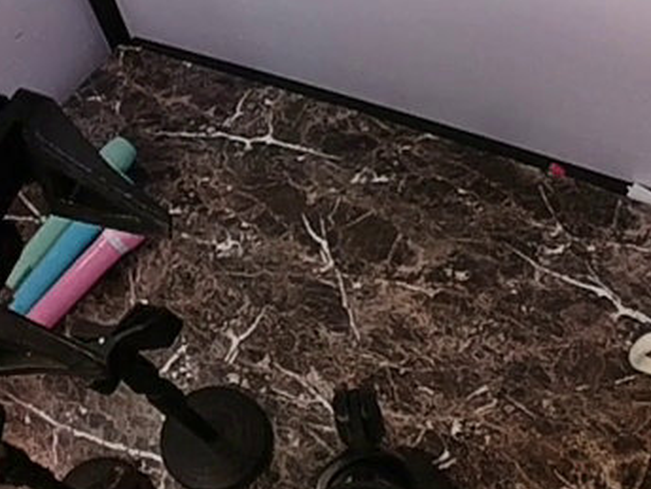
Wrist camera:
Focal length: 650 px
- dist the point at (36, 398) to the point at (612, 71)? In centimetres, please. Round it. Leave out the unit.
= 70
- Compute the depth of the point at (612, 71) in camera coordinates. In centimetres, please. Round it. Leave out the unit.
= 60
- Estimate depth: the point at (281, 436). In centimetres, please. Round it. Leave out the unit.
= 60
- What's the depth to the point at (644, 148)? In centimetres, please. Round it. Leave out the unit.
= 66
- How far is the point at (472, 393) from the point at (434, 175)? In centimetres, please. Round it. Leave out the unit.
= 27
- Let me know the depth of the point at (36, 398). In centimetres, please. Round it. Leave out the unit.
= 66
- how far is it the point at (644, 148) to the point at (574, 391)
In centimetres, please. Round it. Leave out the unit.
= 29
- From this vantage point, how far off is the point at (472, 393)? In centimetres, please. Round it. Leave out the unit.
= 59
